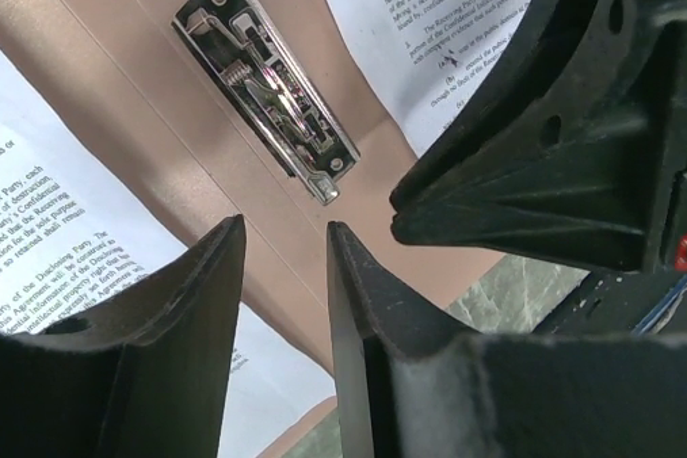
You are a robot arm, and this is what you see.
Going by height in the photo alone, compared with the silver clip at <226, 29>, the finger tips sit lower.
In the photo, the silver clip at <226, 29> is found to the left of the gripper.
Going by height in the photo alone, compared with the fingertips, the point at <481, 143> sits higher.
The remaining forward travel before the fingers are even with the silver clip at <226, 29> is 9.0 centimetres.
